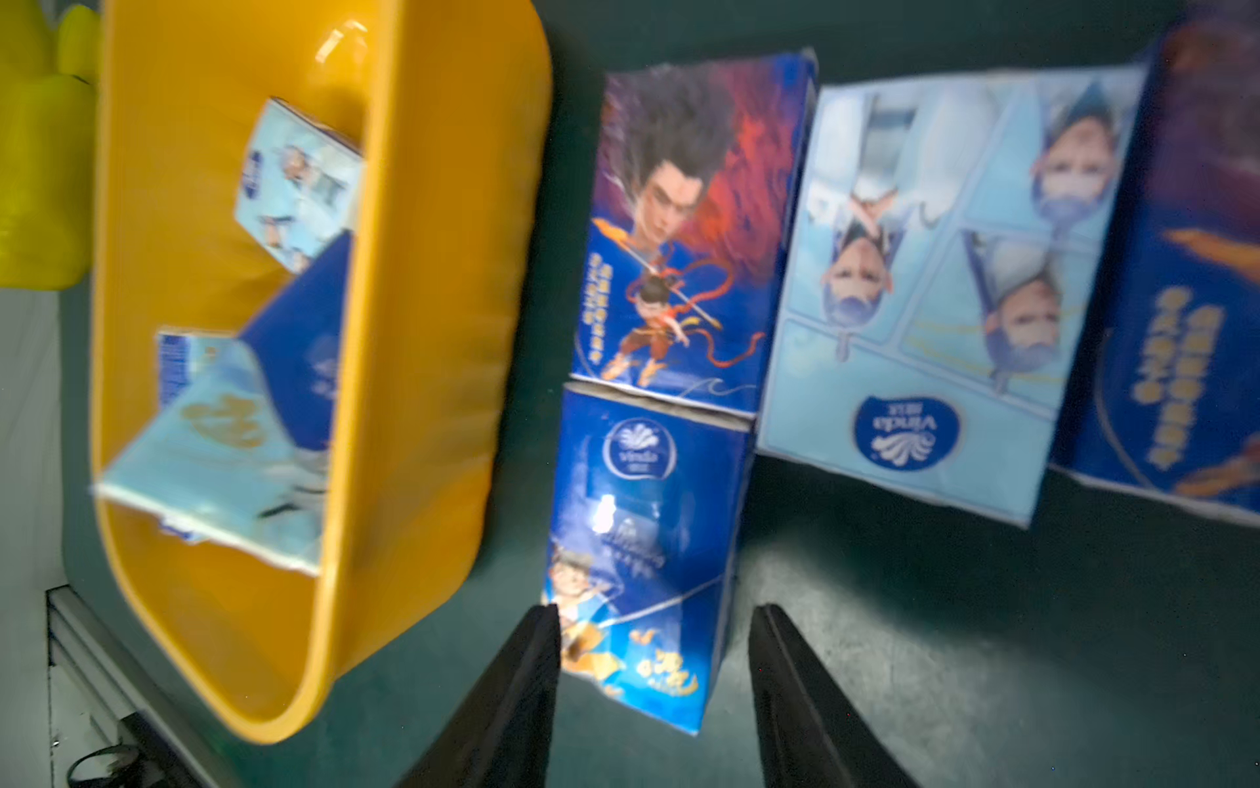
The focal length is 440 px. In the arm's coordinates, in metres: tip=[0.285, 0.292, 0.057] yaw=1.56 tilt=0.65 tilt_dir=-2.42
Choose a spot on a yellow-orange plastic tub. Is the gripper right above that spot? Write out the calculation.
Yellow-orange plastic tub: pixel (426, 80)
Where the gripper would land: (669, 606)
Error right in the picture ≈ -0.049 m
Error up in the picture ≈ 0.118 m
Picture right, in the arm's axes = (cos(yaw), sin(yaw)) = (cos(1.56), sin(1.56)) = (0.011, 1.000)
Picture up, in the arm's axes = (-sin(yaw), cos(yaw)) = (-1.000, 0.011)
Move = error right × picture right + error up × picture up = -0.049 × (0.011, 1.000) + 0.118 × (-1.000, 0.011) = (-0.119, -0.048) m
Goal = tip + move = (0.285, 0.292) + (-0.119, -0.048) = (0.166, 0.244) m
Distance to move = √((-0.119)² + (-0.048)²) = 0.128 m
Lined up (within 0.02 m)? 0.128 ≥ 0.02, so no
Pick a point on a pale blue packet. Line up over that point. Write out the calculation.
Pale blue packet: pixel (965, 173)
Where the gripper would land: (669, 606)
Error right in the picture ≈ 0.060 m
Error up in the picture ≈ 0.090 m
Picture right, in the arm's axes = (cos(yaw), sin(yaw)) = (cos(1.56), sin(1.56)) = (0.011, 1.000)
Picture up, in the arm's axes = (-sin(yaw), cos(yaw)) = (-1.000, 0.011)
Move = error right × picture right + error up × picture up = 0.060 × (0.011, 1.000) + 0.090 × (-1.000, 0.011) = (-0.089, 0.061) m
Goal = tip + move = (0.285, 0.292) + (-0.089, 0.061) = (0.196, 0.353) m
Distance to move = √((-0.089)² + 0.061²) = 0.108 m
Lined up before the move (within 0.02 m)? 0.108 ≥ 0.02, so no
